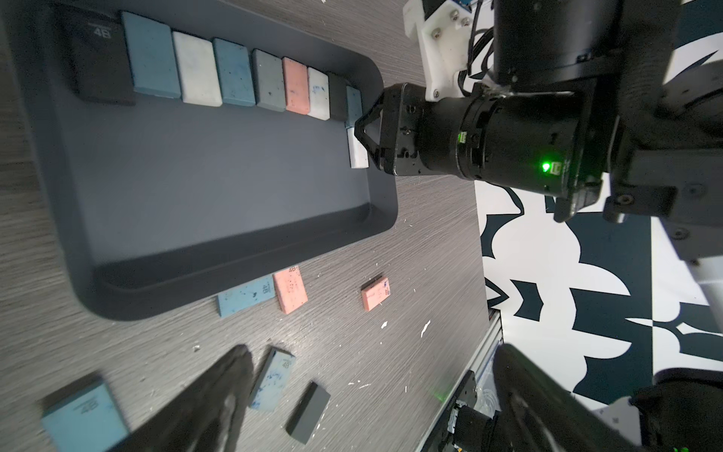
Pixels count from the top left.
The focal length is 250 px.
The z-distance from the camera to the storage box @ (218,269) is 0.20 metres.
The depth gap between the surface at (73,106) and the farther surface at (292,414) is 0.10 metres.
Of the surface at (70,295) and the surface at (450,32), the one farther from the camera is the surface at (450,32).
